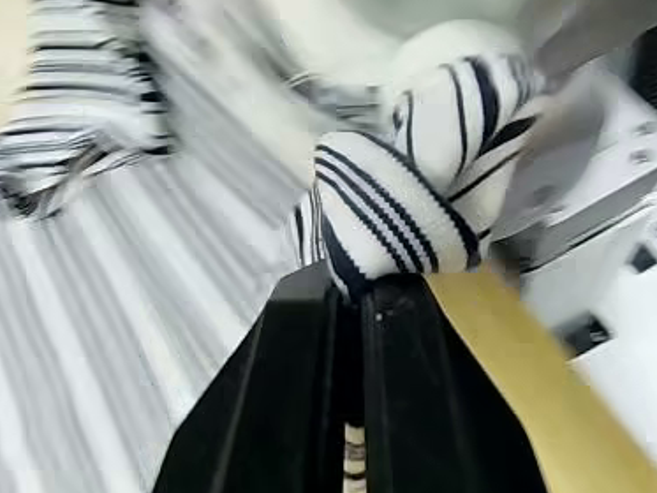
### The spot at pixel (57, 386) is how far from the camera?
Approx. 0.219 m

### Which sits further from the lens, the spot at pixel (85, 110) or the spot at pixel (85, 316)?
The spot at pixel (85, 110)

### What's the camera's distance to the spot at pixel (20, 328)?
Approx. 0.236 m

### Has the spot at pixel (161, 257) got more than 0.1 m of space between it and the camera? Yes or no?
Yes

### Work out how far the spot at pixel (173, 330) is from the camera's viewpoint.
Approx. 0.217 m

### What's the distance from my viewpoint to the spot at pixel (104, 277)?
Approx. 0.236 m

